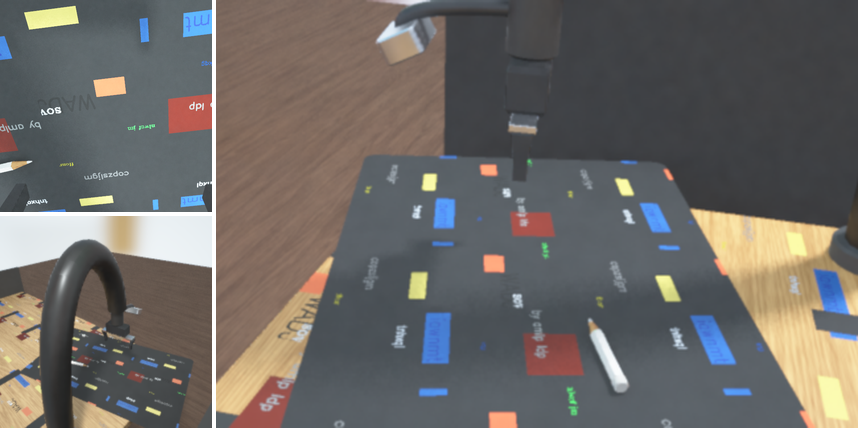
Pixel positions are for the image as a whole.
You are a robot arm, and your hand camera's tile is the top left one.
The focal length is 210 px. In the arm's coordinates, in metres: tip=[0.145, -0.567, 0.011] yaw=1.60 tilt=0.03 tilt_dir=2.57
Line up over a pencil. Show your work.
Pencil: at (2, 167)
Spot straight below the gripper: (115, 106)
Gap right in the image ≈ -0.130 m
Gap up in the image ≈ -0.074 m
Image right, in the arm's axes = (cos(yaw), sin(yaw)) = (cos(1.60), sin(1.60)) = (-0.029, 1.000)
Image up, in the arm's axes = (-sin(yaw), cos(yaw)) = (-1.000, -0.029)
Move = gap right × image right + gap up × image up = -0.130 × (-0.029, 1.000) + (-0.074) × (-1.000, -0.029) = (0.078, -0.128) m
Target = tip + move = (0.145, -0.567) + (0.078, -0.128) = (0.223, -0.695) m
Distance to move = √(0.078² + (-0.128)²) = 0.150 m
Already lined up (within 0.02 m)? 0.150 ≥ 0.02, so no
